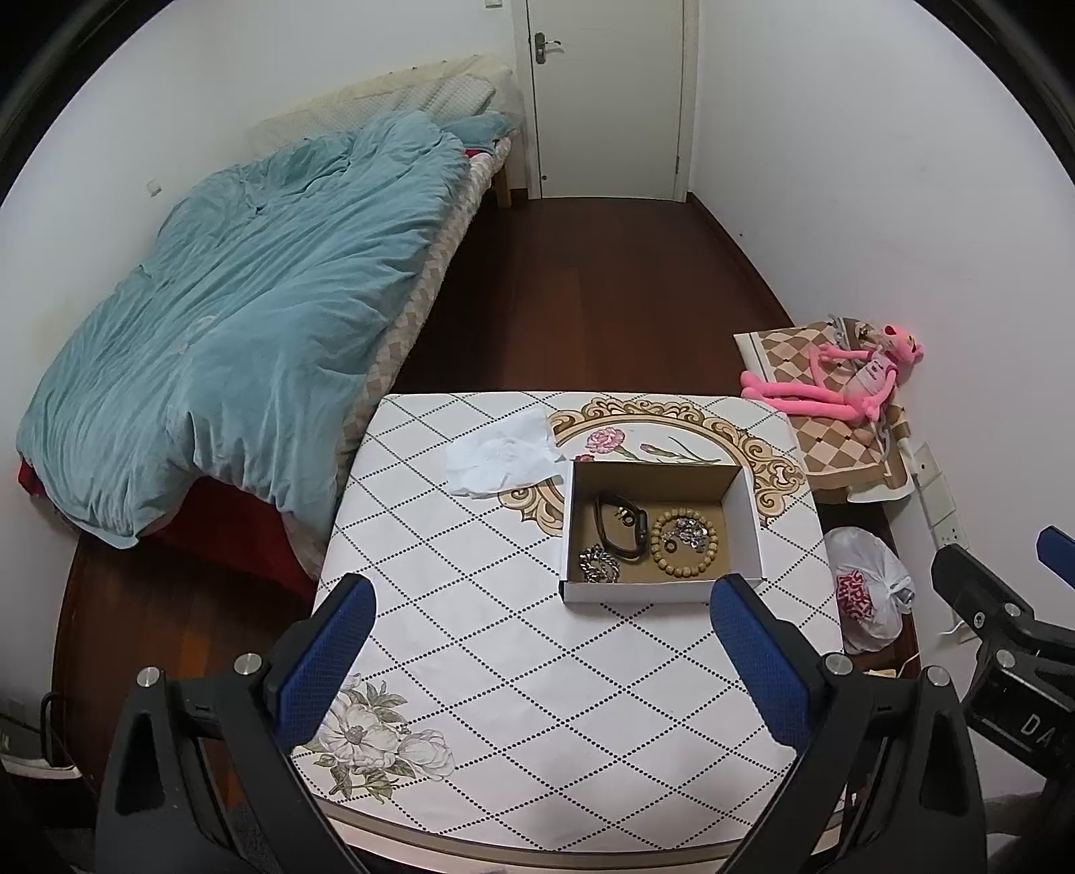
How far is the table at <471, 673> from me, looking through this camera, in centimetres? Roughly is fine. Around 34cm.
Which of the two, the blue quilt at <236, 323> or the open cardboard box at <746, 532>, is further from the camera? That's the blue quilt.
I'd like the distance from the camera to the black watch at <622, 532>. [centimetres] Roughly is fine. Around 42cm.
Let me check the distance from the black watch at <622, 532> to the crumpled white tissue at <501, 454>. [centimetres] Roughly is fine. ~16cm
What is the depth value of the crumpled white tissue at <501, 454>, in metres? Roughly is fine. Looks like 0.48m.
